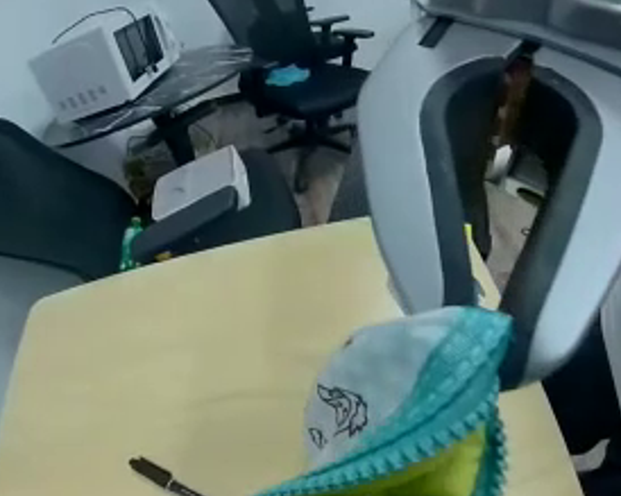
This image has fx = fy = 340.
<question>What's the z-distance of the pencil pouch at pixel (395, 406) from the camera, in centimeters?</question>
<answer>Roughly 8.1 cm.</answer>
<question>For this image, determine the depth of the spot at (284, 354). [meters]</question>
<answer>About 0.315 m from the camera.</answer>
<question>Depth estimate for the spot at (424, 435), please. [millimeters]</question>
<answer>Roughly 70 mm from the viewpoint.</answer>
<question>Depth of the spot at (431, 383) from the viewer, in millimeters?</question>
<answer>Looks like 76 mm.</answer>
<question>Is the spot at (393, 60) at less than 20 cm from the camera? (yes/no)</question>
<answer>yes</answer>
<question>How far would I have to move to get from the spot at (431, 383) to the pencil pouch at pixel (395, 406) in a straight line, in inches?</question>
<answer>Roughly 0.5 in in a straight line.</answer>
